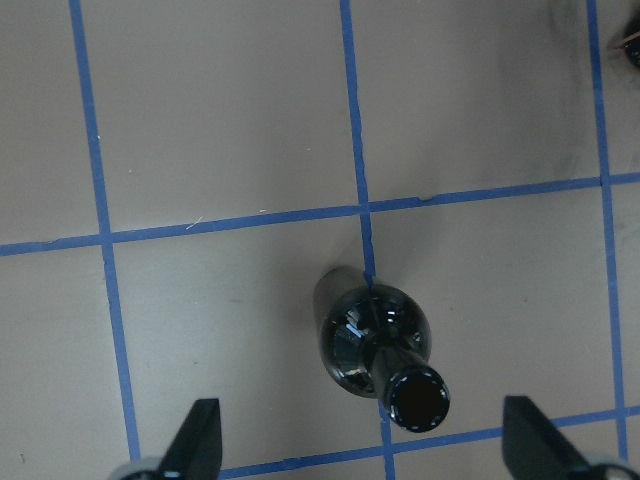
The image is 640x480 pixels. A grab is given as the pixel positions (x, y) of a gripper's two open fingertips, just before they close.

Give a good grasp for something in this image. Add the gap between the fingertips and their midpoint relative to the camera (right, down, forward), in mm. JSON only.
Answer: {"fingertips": [[354, 399], [438, 340]], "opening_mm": 52, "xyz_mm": [36, 66, 234]}

